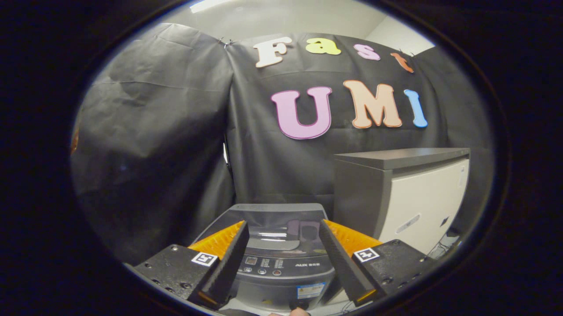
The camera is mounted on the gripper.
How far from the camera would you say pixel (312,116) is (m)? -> I'd say 0.474 m.
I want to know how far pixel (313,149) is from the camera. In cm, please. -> Estimated at 49.2 cm.
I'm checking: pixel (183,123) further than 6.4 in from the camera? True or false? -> True.
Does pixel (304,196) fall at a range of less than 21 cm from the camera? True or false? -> False.
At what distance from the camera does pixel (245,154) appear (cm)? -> Close to 52.0 cm.
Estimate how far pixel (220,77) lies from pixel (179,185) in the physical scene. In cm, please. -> It comes to 51.5 cm.
